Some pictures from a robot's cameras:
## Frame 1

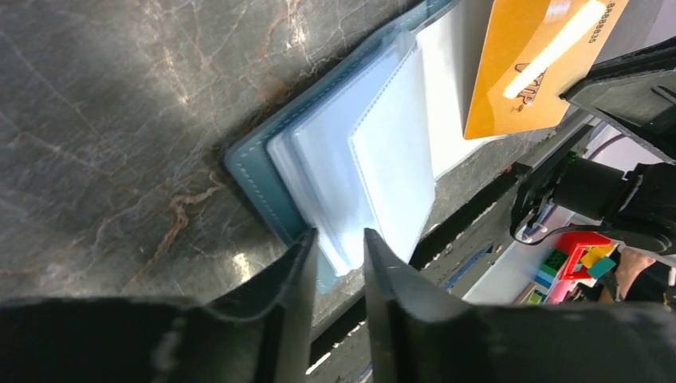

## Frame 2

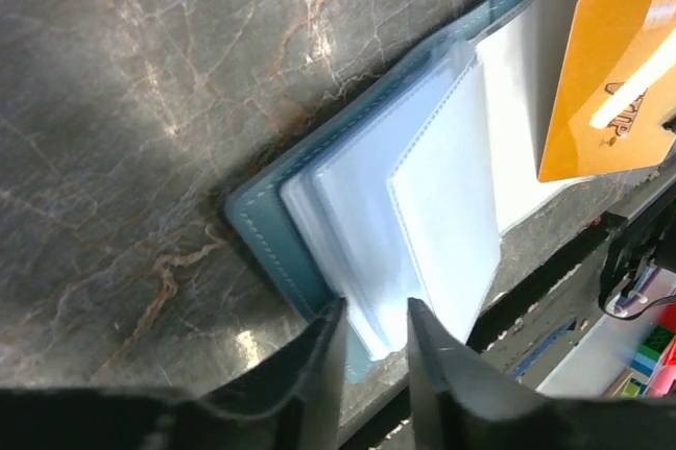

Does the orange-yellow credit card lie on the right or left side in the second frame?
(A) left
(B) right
B
